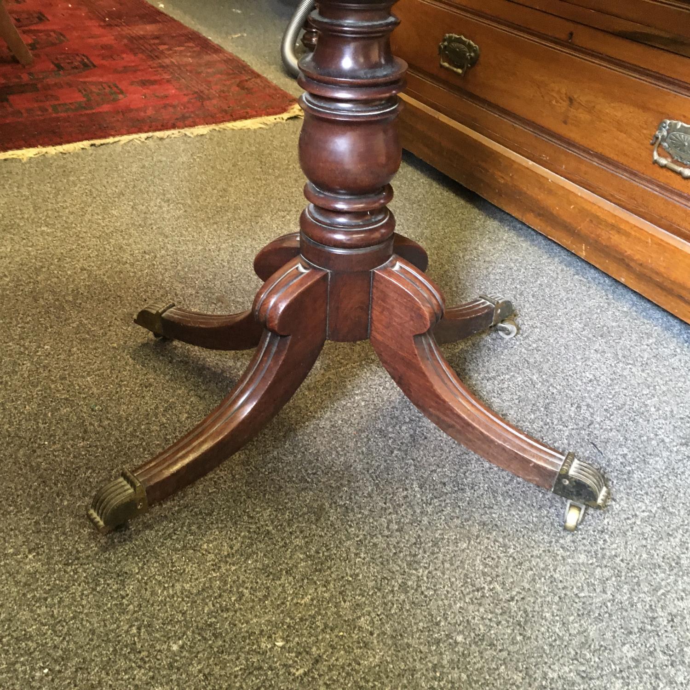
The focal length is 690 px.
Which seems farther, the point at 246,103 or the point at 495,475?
the point at 246,103

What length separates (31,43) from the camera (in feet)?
6.94

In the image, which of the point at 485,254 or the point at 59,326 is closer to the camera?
the point at 59,326

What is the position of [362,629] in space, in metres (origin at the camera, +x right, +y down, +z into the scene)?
(0.02, 0.26, 0.64)

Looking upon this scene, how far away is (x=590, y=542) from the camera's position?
732mm

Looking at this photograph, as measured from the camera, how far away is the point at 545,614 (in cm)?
66

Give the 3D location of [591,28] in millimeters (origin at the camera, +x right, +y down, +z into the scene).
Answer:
(374, -480, 1045)

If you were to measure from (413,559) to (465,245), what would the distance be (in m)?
0.71

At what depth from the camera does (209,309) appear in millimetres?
1070

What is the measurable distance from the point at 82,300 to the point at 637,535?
0.83m

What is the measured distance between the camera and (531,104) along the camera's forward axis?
46.7 inches

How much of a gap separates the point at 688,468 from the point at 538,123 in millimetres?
644

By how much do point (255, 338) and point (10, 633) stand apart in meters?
0.40

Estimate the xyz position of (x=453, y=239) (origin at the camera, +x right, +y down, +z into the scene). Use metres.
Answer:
(0.20, -0.20, 1.28)

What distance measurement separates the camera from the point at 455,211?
1378 millimetres

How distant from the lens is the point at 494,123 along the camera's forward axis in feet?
4.16

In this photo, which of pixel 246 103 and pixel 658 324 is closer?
pixel 658 324

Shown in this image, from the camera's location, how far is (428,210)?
4.51 ft

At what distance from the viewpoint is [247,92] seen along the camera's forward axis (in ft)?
6.05

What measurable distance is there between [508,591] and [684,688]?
0.17 meters

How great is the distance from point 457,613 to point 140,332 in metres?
0.60

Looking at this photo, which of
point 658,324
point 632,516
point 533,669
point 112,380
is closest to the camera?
point 533,669

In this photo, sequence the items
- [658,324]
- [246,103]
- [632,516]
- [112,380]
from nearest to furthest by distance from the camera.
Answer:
1. [632,516]
2. [112,380]
3. [658,324]
4. [246,103]
